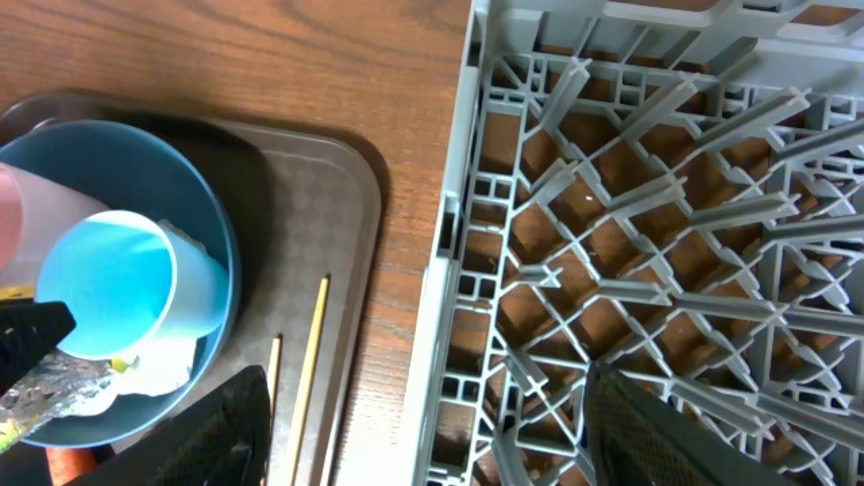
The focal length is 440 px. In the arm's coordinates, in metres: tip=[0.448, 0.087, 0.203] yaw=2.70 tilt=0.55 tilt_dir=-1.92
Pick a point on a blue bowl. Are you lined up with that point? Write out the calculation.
Blue bowl: at (103, 157)
Spot straight below the gripper: (442, 342)
Offset right in the picture ≈ -0.235 m
Offset up in the picture ≈ 0.117 m
Picture right, in the arm's axes = (cos(yaw), sin(yaw)) = (cos(2.70), sin(2.70)) = (-0.904, 0.427)
Picture up, in the arm's axes = (-sin(yaw), cos(yaw)) = (-0.427, -0.904)
Move = offset right · picture right + offset up · picture up = -0.235 · (-0.904, 0.427) + 0.117 · (-0.427, -0.904) = (0.162, -0.206) m
Target = tip + move = (0.448, 0.087) + (0.162, -0.206) = (0.610, -0.119) m
Length of the move = √(0.162² + (-0.206)²) = 0.262 m
Lined up (within 0.02 m)? 0.262 ≥ 0.02, so no
